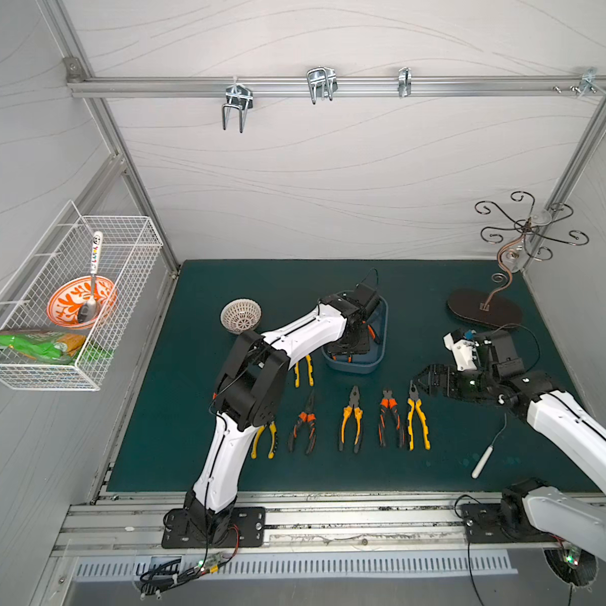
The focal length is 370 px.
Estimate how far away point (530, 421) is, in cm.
57.8
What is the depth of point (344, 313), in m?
0.70
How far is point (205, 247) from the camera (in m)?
1.22
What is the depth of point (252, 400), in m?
0.55
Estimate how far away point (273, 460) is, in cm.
83.6
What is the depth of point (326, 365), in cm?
99.3
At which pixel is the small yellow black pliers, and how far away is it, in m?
(414, 402), 0.914 m
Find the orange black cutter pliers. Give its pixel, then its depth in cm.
(388, 403), 91.3 cm
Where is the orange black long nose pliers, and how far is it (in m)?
(304, 417), 0.889 m
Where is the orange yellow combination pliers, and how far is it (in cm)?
(354, 406), 90.8 cm
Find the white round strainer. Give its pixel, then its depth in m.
(241, 316), 1.082 m
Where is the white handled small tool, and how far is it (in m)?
(489, 450), 0.840 m
